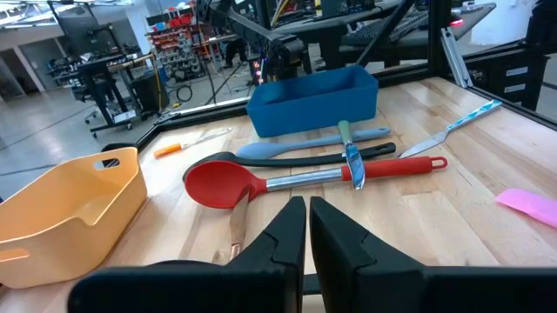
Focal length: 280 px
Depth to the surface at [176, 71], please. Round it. about 192 inches
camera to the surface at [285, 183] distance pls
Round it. about 15 inches
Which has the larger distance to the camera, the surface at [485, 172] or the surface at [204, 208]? the surface at [204, 208]
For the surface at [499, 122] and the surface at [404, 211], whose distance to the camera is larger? the surface at [499, 122]
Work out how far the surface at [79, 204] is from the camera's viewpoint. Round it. about 18 inches
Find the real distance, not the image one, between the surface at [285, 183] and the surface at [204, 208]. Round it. about 5 inches
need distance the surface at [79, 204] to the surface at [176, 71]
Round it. about 194 inches
